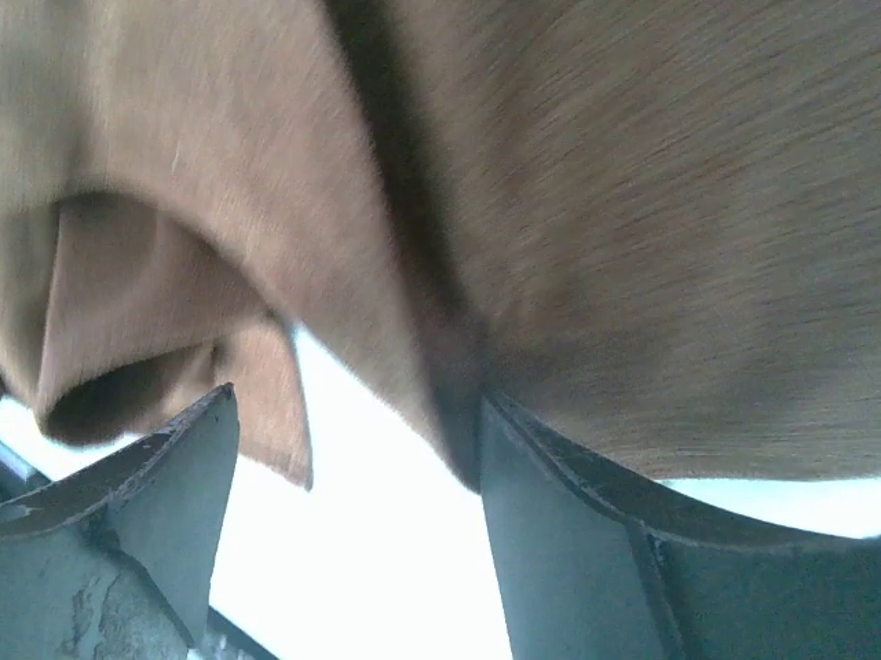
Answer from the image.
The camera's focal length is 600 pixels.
- required lateral move for the cloth at pixel (581, 205): right
